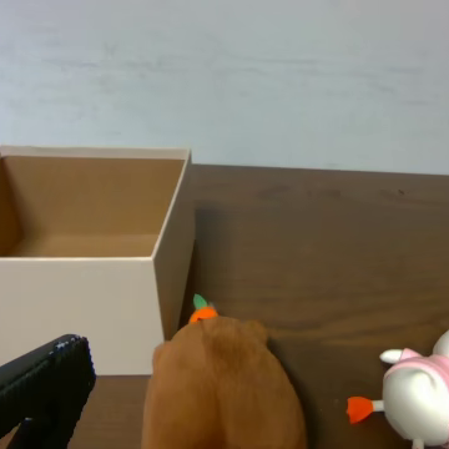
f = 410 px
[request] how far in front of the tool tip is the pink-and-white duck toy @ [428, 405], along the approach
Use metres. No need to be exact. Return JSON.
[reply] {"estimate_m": 0.10}
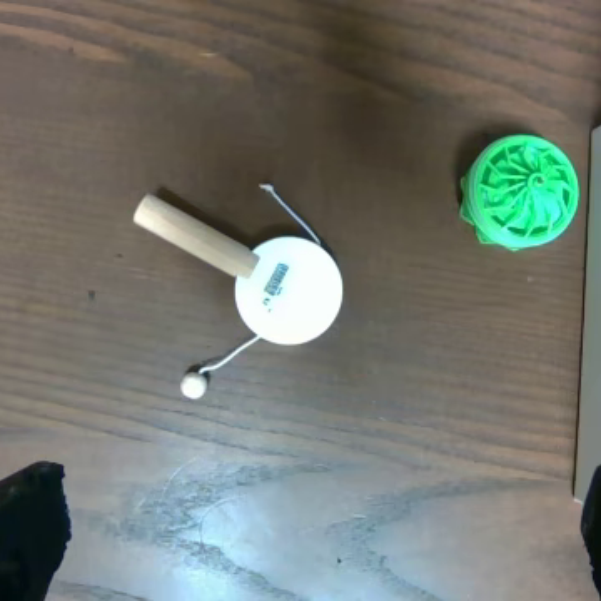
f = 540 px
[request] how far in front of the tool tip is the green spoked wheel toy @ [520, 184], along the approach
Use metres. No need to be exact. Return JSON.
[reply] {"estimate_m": 0.17}
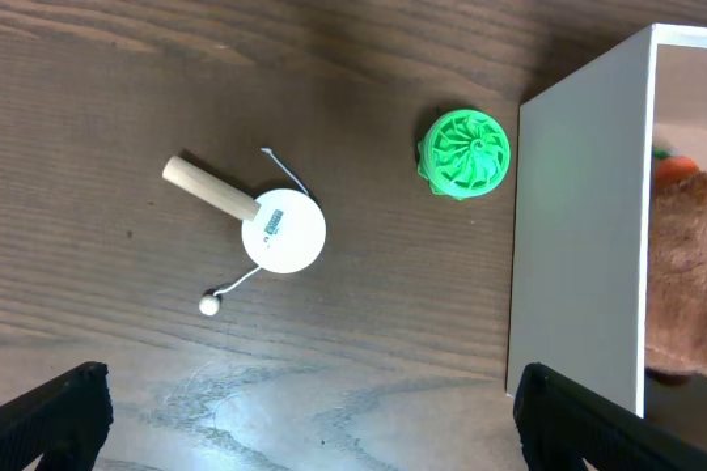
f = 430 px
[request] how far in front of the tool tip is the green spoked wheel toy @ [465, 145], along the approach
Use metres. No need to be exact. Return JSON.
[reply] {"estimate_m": 0.17}
